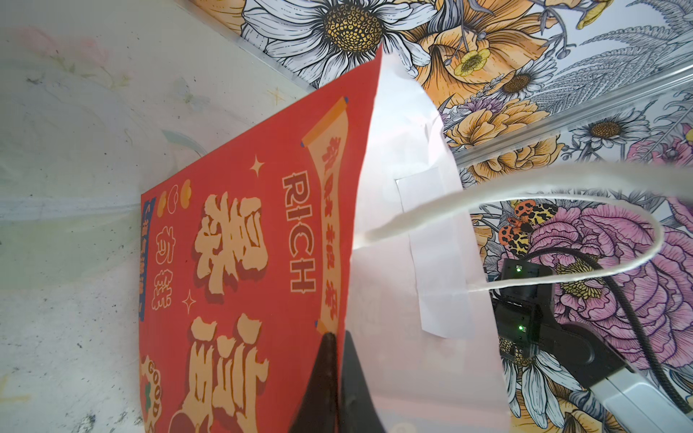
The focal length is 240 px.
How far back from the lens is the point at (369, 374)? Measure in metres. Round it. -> 0.21
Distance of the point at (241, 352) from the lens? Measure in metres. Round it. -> 0.12
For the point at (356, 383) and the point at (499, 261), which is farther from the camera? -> point at (499, 261)
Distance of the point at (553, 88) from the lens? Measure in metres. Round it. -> 0.56
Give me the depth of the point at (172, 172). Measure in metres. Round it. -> 0.29
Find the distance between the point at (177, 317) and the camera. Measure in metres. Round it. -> 0.17
